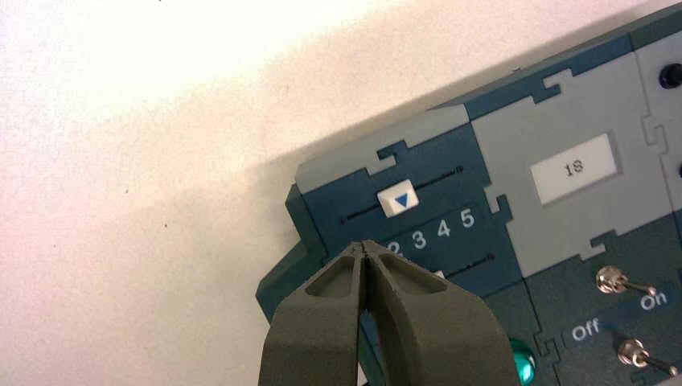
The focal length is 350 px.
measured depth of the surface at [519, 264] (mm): 205
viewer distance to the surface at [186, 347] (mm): 288
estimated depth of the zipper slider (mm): no zipper slider in view
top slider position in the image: [398, 199]
